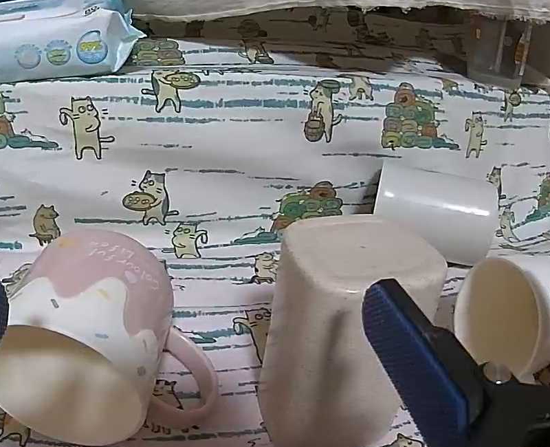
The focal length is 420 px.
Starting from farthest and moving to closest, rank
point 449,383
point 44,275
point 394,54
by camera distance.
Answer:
point 394,54, point 44,275, point 449,383

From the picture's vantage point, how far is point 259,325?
28.3 cm

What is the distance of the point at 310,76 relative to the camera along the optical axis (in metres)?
0.349

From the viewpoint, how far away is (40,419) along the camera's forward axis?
0.549 ft

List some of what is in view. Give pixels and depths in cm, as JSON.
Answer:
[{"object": "beige square cup", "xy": [342, 334], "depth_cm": 15.6}, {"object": "pink mug", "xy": [84, 351], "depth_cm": 14.6}]

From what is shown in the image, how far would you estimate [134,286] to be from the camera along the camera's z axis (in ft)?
0.618

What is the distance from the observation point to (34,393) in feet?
0.526

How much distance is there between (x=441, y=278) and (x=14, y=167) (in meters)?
0.305

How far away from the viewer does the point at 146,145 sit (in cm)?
31.8

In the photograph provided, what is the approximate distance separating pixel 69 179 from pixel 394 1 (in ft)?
1.018

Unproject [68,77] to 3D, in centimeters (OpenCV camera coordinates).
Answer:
(-15.9, -11.3, 28.6)

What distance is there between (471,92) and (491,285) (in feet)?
0.835

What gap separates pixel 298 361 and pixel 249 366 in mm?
87

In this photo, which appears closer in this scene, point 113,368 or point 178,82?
point 113,368

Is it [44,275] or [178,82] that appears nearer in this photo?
[44,275]

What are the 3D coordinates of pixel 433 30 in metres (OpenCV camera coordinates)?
(0.245, -0.265, 0.544)

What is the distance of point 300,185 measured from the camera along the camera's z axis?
0.386 metres

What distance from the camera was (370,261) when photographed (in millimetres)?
167
